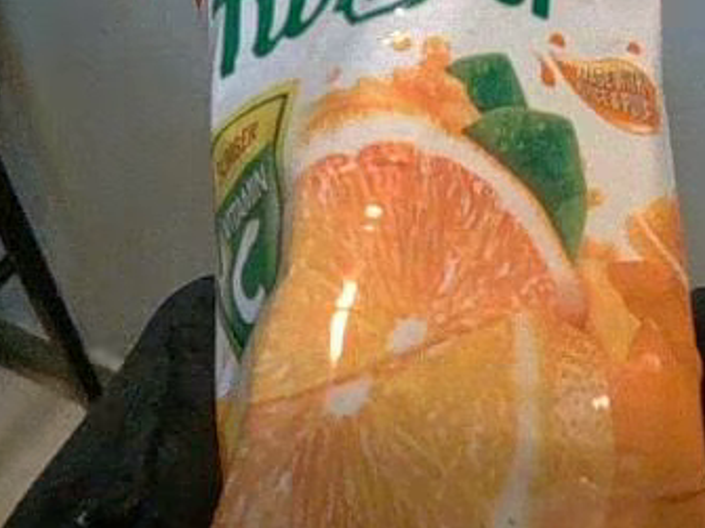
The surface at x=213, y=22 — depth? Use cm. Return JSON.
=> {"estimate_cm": 8.4}
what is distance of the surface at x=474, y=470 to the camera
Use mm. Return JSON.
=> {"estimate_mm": 60}
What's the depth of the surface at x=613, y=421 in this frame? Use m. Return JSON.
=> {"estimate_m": 0.063}
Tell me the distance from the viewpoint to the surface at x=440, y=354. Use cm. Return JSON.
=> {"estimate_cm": 6.2}
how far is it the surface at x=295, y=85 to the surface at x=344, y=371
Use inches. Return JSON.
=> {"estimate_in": 1.0}
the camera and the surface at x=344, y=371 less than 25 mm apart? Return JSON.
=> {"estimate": false}
